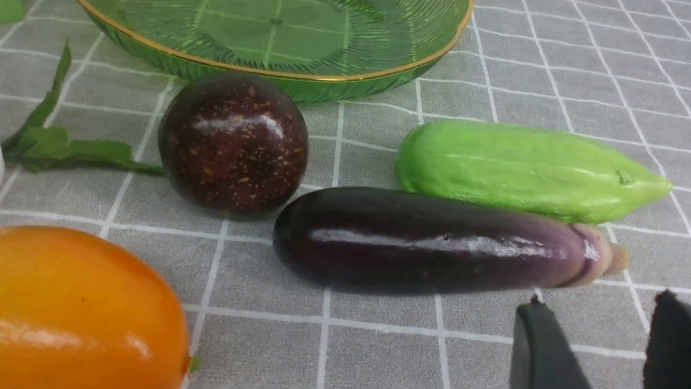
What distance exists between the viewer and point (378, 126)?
0.344 meters

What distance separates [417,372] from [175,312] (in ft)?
0.316

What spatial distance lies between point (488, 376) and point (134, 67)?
0.258m

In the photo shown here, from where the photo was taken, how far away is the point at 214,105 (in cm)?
24.0

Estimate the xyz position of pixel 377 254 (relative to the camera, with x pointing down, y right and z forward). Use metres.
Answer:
(0.024, 0.013, 0.236)

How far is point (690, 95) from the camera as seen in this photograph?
0.420 m

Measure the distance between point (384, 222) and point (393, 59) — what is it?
18.3 centimetres

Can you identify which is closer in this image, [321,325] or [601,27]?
[321,325]

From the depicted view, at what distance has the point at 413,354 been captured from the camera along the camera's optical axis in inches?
9.33

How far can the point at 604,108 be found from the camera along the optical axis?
39.2cm

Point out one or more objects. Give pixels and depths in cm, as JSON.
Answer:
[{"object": "eggplant", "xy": [422, 242], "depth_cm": 23.9}, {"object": "gourd", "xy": [521, 169], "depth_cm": 26.9}]

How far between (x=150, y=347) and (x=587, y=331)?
182mm

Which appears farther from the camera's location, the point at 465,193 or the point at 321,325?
the point at 465,193

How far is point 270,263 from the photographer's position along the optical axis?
0.261m

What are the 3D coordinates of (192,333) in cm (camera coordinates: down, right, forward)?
(5.3, -5.9, 23.2)

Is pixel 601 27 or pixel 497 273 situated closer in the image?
pixel 497 273

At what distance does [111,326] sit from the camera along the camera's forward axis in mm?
170

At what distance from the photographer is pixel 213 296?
0.806ft
